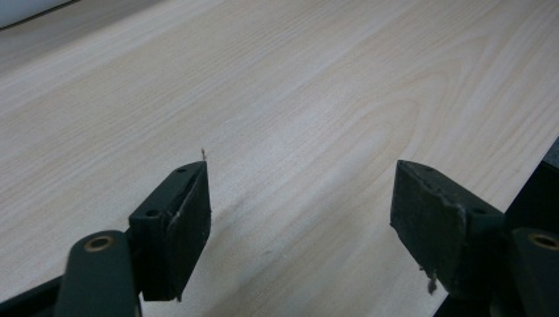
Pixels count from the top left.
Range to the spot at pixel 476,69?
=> Around 163 millimetres
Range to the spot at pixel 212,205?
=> Around 120 millimetres
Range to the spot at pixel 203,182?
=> Around 89 millimetres
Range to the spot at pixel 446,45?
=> Around 170 millimetres
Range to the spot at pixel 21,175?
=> Around 122 millimetres
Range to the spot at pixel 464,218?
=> Around 65 millimetres
